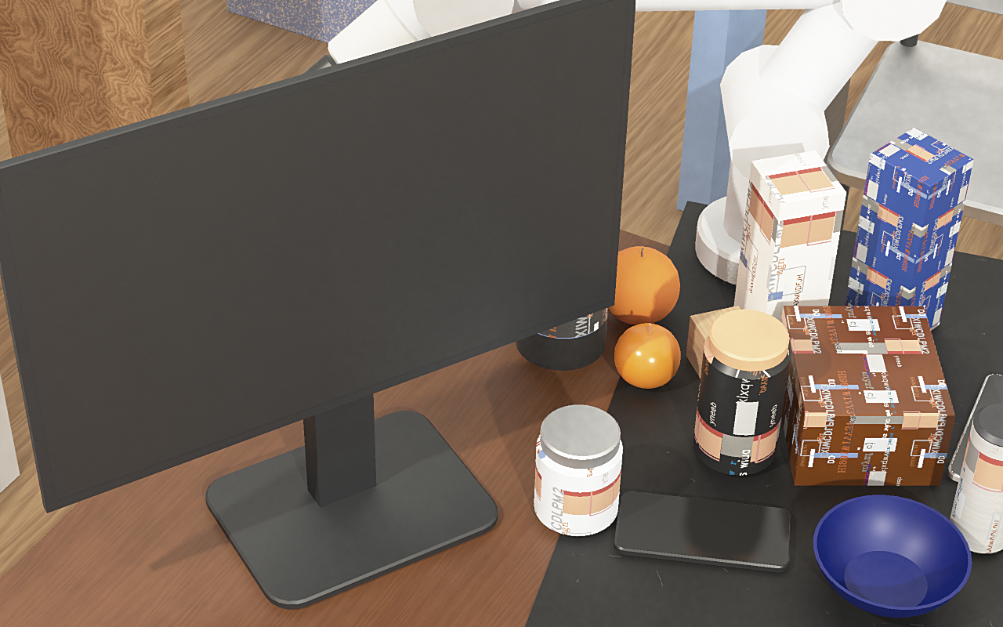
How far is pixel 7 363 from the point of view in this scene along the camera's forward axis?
128.50 inches

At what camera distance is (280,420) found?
5.241 ft

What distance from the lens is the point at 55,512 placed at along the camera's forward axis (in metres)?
2.998

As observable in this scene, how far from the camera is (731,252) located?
1.945 meters

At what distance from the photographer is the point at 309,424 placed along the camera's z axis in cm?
164.9

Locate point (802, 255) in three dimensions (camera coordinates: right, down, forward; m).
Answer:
(0.276, -0.053, 1.793)

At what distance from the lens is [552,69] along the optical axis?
1530 mm

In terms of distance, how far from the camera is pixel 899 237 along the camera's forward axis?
1.813 metres

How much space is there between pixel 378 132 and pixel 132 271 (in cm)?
21.2

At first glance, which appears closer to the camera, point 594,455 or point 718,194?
point 594,455

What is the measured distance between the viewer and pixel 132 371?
4.869ft

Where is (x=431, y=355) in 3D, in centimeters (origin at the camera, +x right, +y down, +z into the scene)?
(-5.9, 3.5, 164.5)

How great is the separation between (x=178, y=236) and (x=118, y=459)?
0.206 m

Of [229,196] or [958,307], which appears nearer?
[229,196]

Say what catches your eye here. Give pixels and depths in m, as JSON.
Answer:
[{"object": "box", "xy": [864, 397], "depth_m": 1.705}]

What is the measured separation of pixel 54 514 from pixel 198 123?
1738mm

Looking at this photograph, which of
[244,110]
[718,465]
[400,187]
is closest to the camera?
[244,110]

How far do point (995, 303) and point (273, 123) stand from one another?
0.854 meters
